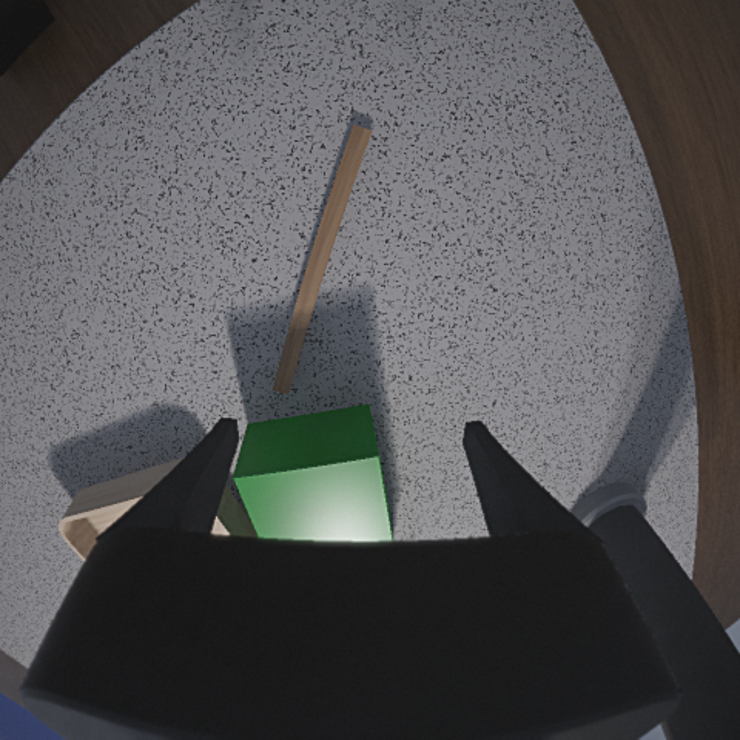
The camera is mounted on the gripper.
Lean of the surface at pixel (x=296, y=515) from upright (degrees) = 90
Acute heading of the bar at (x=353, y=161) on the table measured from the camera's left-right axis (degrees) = 71
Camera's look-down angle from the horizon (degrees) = 65
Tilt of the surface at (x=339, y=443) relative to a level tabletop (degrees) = 90
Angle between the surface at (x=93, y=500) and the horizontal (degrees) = 90
